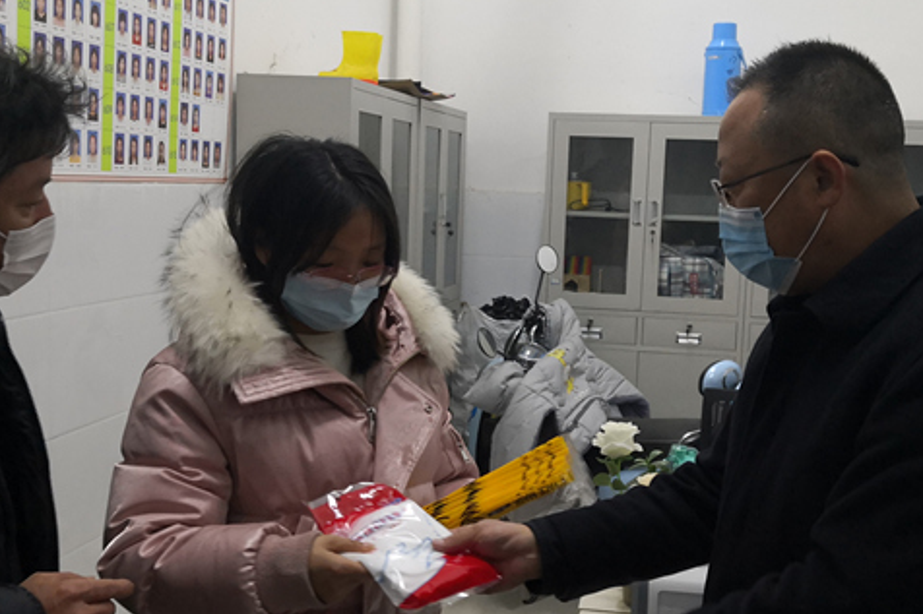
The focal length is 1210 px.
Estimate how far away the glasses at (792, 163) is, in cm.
127.0
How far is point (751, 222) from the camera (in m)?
1.190
